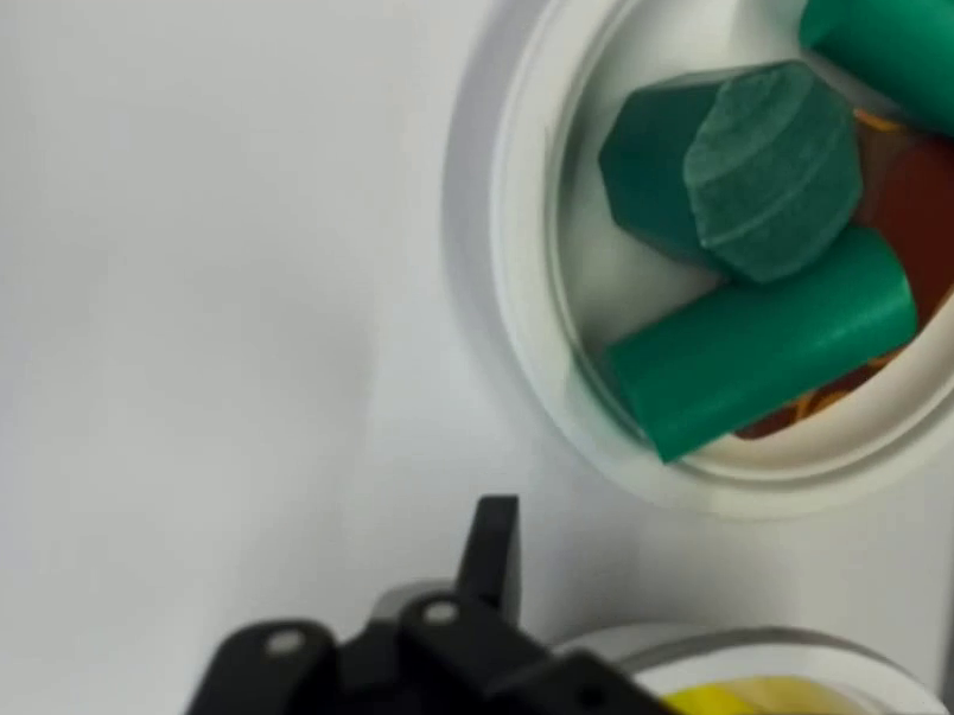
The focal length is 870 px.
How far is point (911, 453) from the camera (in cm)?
23.3
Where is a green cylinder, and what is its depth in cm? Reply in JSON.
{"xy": [754, 345], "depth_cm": 18.4}
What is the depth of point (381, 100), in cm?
17.2
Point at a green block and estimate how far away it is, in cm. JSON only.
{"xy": [727, 158], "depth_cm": 15.9}
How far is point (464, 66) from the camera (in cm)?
17.5
